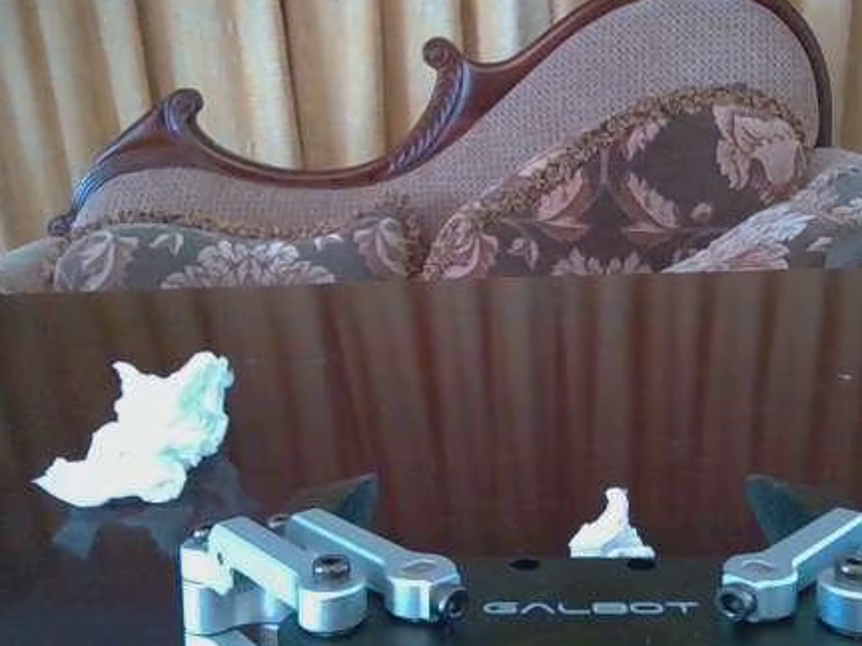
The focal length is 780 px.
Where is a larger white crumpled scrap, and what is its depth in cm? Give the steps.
Position in the image: (146, 431)
Edges: (100, 504), (204, 351)
Apparent size = √((204 − 100)² + (504 − 351)²) = 185 px
Physical size ≈ 6.7 cm
Distance from the camera = focal length × physical size ÷ apparent size = 780 × 6.7 ÷ 185 = 28.2 cm
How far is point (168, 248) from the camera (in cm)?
147.6
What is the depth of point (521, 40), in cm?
205.0
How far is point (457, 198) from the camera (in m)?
1.62
